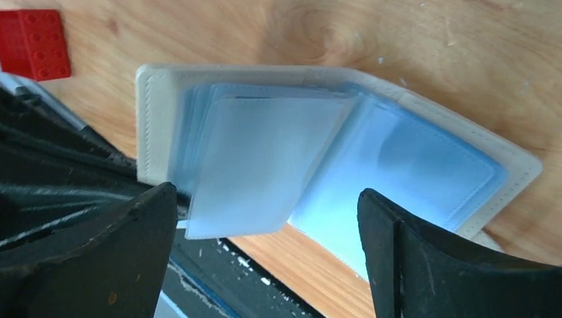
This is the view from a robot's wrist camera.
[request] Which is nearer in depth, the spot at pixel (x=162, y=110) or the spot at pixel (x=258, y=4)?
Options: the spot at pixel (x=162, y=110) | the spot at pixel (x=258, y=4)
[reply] the spot at pixel (x=162, y=110)
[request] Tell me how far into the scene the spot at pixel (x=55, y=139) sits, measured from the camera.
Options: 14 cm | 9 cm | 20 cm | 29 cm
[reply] 14 cm
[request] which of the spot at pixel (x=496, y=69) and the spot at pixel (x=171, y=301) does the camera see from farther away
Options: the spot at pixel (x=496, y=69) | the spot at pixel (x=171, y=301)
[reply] the spot at pixel (x=171, y=301)
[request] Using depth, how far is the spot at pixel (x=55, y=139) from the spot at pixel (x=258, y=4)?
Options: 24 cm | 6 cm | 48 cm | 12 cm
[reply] 12 cm
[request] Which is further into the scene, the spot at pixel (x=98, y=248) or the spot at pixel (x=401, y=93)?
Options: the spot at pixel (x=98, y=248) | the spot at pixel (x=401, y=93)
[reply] the spot at pixel (x=401, y=93)
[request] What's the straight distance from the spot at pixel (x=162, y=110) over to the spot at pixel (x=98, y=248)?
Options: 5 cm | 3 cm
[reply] 5 cm
